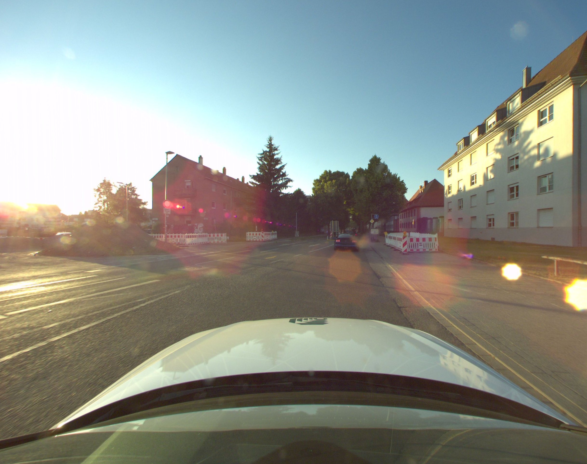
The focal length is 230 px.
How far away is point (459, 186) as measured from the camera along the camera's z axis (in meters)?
32.8

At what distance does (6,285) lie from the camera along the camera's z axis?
7.10 m

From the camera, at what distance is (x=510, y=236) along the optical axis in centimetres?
2172

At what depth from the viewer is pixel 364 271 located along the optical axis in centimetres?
891

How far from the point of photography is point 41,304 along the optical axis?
5.07 metres

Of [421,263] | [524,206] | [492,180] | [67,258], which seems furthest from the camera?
[492,180]

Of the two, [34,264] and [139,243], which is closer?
[34,264]

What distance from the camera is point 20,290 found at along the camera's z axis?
21.0ft

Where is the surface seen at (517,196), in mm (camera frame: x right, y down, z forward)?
(21258, -3367, 21038)

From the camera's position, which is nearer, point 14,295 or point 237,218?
point 14,295

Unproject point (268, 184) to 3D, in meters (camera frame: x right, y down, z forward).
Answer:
(-4.46, -8.72, 43.07)

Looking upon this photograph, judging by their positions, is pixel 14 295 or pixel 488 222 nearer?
pixel 14 295

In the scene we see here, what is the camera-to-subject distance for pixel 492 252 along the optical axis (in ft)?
41.7

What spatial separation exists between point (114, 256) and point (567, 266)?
22.4 metres

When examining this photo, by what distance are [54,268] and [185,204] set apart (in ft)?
91.0

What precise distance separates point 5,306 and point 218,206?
1410 inches

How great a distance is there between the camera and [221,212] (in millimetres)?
40903

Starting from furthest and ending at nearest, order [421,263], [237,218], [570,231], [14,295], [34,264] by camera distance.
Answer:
[237,218], [570,231], [34,264], [421,263], [14,295]

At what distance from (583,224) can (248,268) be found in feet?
74.4

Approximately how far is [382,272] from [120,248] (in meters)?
16.5

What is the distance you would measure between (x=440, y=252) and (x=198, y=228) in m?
32.3

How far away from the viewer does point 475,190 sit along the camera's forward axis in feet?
92.5

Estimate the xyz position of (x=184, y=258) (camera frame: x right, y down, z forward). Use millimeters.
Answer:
(-6087, 1441, 13436)
